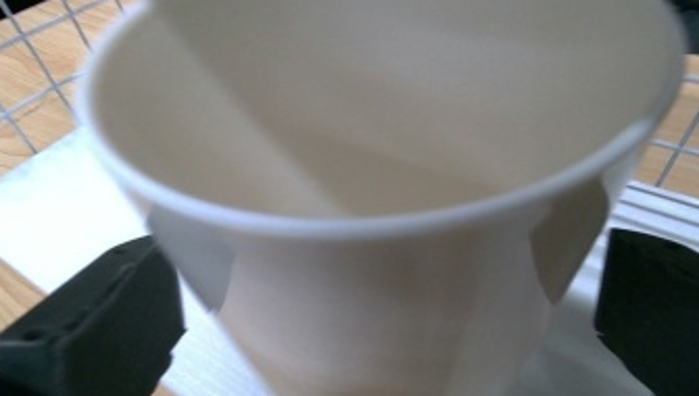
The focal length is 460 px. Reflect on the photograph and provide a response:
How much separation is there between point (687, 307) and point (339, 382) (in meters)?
0.05

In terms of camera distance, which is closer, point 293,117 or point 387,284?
point 387,284

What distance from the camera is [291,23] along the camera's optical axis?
9.2 centimetres

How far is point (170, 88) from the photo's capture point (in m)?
0.08

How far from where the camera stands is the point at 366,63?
100 mm

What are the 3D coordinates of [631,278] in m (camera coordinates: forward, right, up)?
(0.078, 0.049, -0.014)

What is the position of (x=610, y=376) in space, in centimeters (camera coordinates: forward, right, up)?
(12.9, 7.6, -5.2)

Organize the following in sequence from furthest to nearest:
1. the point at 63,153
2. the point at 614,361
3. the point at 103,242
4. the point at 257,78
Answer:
the point at 63,153, the point at 103,242, the point at 614,361, the point at 257,78

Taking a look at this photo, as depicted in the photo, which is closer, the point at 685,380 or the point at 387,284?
the point at 387,284

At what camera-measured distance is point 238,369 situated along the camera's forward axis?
13.8cm

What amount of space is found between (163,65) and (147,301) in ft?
0.13

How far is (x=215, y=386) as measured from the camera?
135 millimetres

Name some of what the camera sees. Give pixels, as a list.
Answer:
- cup [378,205]

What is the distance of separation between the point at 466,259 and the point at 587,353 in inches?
4.56

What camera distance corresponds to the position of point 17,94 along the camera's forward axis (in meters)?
0.30

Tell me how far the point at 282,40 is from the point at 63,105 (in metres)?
0.25

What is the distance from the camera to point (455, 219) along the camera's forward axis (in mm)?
40

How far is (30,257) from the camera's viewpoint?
0.18 metres
